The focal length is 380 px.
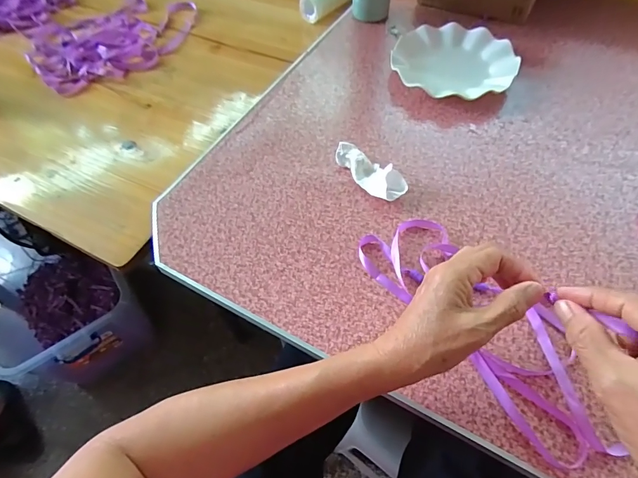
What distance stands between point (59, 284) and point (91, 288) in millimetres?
88

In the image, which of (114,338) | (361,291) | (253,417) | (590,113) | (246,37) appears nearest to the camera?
(253,417)

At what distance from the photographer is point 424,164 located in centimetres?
50.2

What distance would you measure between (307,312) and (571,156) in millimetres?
398

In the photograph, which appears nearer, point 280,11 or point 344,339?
point 344,339

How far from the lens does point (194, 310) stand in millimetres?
1066

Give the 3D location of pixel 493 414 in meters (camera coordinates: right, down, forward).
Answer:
(0.154, 0.156, 0.324)

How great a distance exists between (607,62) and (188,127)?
2.160 feet

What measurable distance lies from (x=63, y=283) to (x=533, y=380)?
116.0 cm

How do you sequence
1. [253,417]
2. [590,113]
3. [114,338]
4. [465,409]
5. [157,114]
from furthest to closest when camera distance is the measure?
[114,338] > [157,114] > [590,113] > [465,409] > [253,417]

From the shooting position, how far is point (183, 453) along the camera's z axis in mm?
263

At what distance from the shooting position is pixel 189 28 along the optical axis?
0.744m

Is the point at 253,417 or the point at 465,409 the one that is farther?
the point at 465,409

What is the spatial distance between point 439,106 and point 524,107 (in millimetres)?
118

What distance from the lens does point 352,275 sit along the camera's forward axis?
1.351 ft

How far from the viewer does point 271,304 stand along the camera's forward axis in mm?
393

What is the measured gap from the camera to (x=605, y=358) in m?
0.231

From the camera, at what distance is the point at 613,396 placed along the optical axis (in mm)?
221

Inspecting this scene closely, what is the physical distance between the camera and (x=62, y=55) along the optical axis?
667 mm

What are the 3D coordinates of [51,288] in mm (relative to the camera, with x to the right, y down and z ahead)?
(-750, 141, 1045)

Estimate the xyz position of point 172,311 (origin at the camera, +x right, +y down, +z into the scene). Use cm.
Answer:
(-42.1, 21.1, 106.5)

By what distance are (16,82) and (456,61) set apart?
0.731 m
